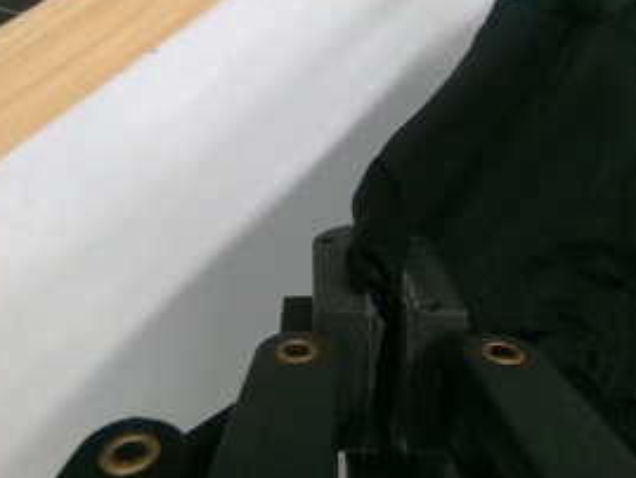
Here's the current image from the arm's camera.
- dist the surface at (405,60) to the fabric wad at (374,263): 21.7 centimeters
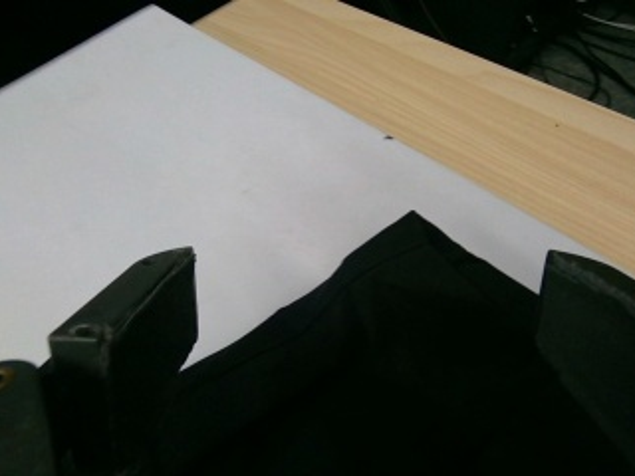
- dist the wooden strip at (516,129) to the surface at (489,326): 12.3 centimeters
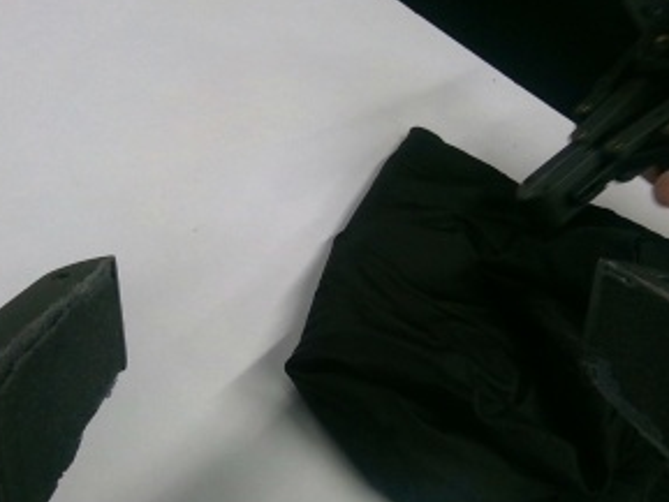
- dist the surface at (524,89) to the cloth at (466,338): 34.3 centimeters
